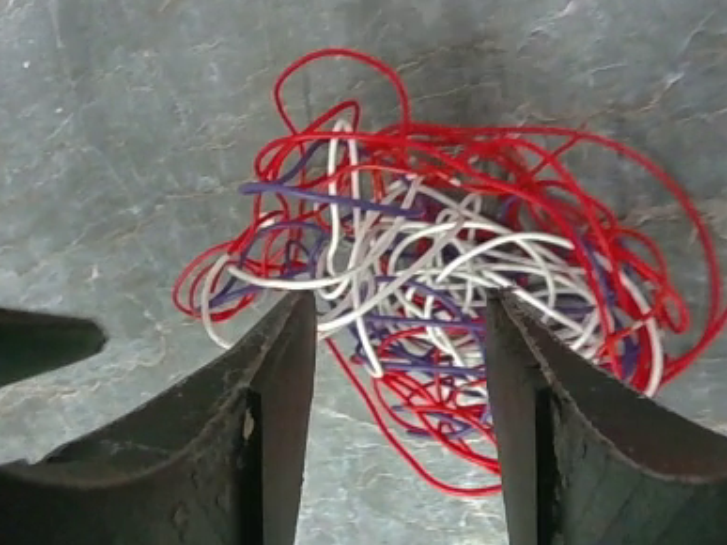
How far away from the viewer does the point at (x=579, y=186) sit? In m, please. Digits only.

0.230

So how far away from us is the point at (x=408, y=89) in this picture? In m, please. Digits only.

0.248

Give the depth of the point at (x=718, y=170) relative to the camera. In m, please. Digits only.

0.211

Say which is more distant from the camera: the point at (x=549, y=46) or the point at (x=267, y=198).

point at (x=267, y=198)

How far away from the viewer does the point at (x=305, y=6) sit? In m, please. Digits only.

0.257

how far between the point at (x=718, y=170) and the point at (x=305, y=6)
In m, please. Digits only.

0.149

What depth would a depth sensor at the camera report for the point at (x=724, y=183)? In m, please. Digits only.

0.211

